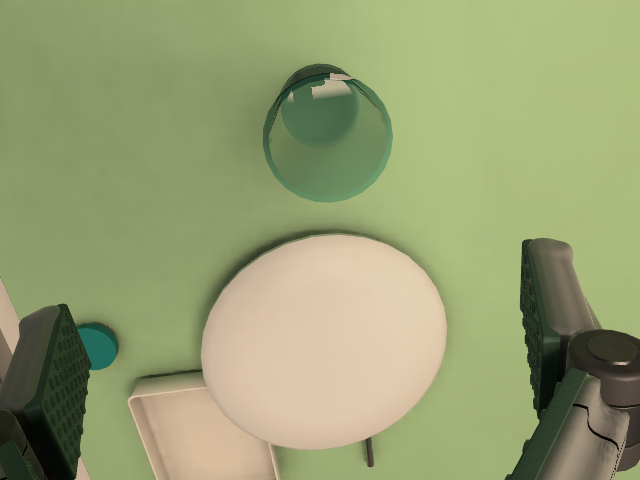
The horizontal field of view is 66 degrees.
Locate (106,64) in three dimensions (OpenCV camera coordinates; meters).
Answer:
(-0.182, -0.149, 0.422)

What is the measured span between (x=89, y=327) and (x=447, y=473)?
0.471m

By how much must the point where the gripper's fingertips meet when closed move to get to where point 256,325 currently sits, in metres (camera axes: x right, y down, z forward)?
(-0.054, 0.063, 0.323)

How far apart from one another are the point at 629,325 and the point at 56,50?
63.6cm

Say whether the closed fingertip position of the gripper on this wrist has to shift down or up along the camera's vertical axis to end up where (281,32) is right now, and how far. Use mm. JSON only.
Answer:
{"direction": "up", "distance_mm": 194}

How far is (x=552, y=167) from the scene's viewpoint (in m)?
0.475

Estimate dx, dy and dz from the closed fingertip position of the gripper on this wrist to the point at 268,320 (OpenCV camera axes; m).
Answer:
(-0.043, 0.058, 0.323)

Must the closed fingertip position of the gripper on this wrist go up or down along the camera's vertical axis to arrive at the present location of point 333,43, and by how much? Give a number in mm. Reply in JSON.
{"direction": "up", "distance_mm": 187}

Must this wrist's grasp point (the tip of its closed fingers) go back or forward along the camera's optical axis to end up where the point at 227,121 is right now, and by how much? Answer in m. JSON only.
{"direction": "forward", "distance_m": 0.289}

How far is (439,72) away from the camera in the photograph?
1.427 feet

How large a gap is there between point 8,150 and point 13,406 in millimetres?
418

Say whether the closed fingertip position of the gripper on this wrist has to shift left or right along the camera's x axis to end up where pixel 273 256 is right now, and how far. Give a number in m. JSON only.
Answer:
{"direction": "left", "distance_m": 0.037}

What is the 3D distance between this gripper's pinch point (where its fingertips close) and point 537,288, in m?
0.070

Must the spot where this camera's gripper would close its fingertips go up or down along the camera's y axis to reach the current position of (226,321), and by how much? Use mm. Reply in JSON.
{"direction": "down", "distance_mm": 58}

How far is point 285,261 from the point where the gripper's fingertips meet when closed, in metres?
0.308

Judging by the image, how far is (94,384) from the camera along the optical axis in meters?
0.560

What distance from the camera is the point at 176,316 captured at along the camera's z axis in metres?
0.528

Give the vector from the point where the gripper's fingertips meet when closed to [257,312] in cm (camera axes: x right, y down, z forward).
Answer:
(-5.3, 4.9, 31.9)

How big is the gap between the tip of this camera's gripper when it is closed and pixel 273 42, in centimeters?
32.5

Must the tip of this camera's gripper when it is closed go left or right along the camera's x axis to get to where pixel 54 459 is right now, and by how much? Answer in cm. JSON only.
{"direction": "left", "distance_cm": 5.5}
